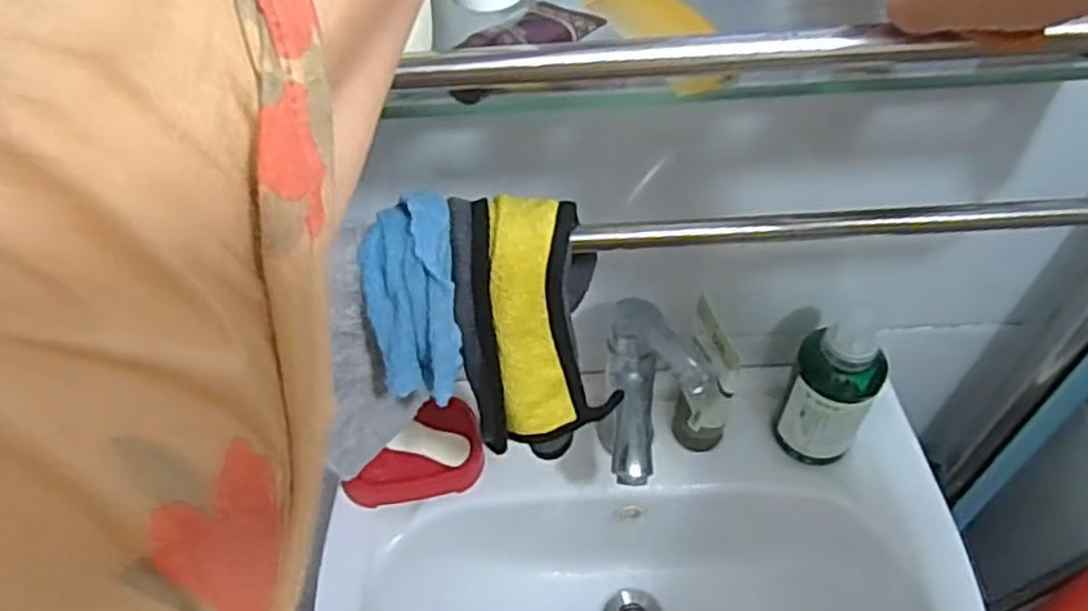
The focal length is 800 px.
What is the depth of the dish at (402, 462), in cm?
74.3
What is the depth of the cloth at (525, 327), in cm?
46.2
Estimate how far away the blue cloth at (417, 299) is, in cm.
43.9
